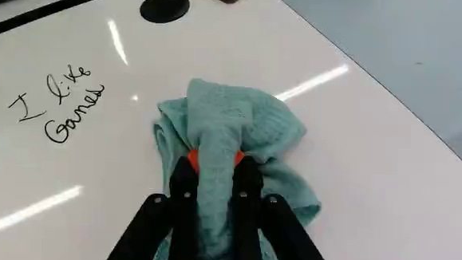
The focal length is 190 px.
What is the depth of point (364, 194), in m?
0.187
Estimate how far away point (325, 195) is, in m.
0.188
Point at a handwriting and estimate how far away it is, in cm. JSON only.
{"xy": [21, 96], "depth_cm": 26.2}
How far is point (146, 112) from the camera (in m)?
0.242
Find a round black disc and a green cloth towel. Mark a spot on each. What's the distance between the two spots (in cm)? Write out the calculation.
Round black disc: at (164, 7), depth ≈ 33.8 cm
Green cloth towel: at (202, 120), depth ≈ 15.4 cm
Difference in the image plane ≈ 21.3 cm
Depth difference = 33.8 - 15.4 = 18.4 cm
Distance = √(difference in the image plane² + depth difference²) = √(21.3² + 18.4²) = 28.1 cm
